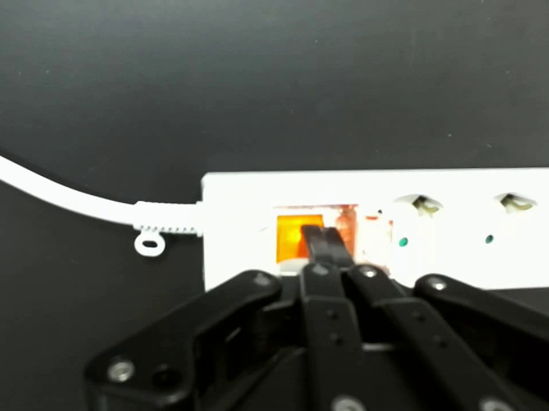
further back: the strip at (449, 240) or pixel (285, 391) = the strip at (449, 240)
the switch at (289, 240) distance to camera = 18.1cm
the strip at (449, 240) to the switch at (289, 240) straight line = 7.4cm
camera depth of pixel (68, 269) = 19.6cm
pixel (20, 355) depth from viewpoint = 20.0cm
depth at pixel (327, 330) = 9.4cm
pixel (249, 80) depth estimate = 19.4cm
